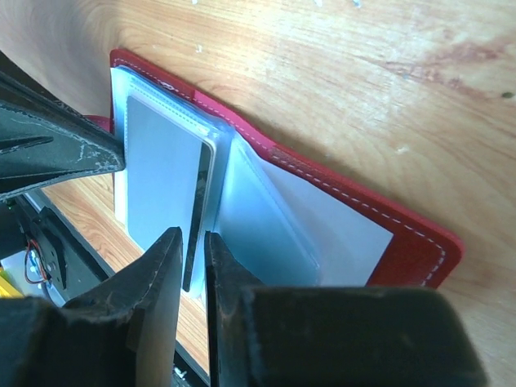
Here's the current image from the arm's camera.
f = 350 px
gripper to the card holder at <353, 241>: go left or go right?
Right.
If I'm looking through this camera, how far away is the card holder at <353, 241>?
4.0 inches.
